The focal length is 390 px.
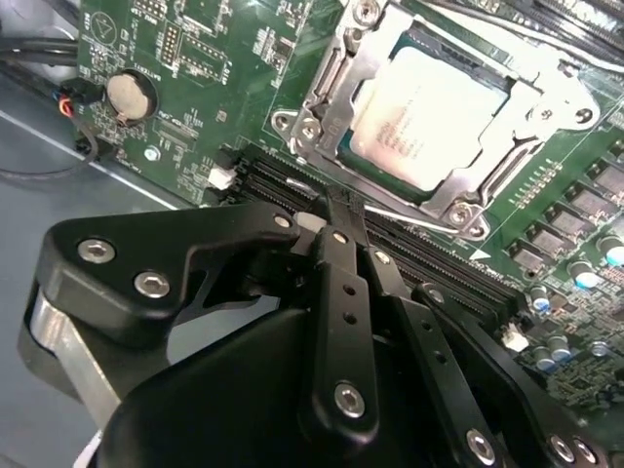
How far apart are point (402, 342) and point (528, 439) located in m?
0.03

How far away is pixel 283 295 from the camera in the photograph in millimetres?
112

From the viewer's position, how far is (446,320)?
107 mm

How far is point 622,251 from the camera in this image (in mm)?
143

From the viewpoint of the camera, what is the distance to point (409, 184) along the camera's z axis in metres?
0.16

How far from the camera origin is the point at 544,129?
0.435ft

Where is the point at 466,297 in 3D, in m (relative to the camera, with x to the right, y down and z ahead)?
(0.073, 0.031, 0.179)

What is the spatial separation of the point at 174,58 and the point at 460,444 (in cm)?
16.5

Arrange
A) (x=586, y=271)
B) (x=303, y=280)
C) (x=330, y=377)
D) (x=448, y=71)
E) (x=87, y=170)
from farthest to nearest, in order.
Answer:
1. (x=87, y=170)
2. (x=586, y=271)
3. (x=448, y=71)
4. (x=303, y=280)
5. (x=330, y=377)

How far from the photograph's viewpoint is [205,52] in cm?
15.4

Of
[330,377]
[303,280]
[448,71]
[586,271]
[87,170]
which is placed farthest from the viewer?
[87,170]

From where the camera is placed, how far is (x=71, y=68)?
0.618ft

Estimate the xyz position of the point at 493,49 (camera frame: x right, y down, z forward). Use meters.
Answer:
(0.060, -0.060, 0.126)

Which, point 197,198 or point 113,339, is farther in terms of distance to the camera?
point 197,198

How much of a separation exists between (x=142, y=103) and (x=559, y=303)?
20.3 cm

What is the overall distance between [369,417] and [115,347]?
45 millimetres

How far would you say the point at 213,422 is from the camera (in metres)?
0.06

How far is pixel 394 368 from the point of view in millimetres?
85

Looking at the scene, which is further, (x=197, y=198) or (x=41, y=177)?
(x=197, y=198)

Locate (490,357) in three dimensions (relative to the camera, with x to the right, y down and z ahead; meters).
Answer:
(0.046, 0.032, 0.098)

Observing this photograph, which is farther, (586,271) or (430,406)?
(586,271)

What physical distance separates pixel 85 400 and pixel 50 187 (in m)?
0.14

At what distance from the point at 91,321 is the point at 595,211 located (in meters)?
0.16
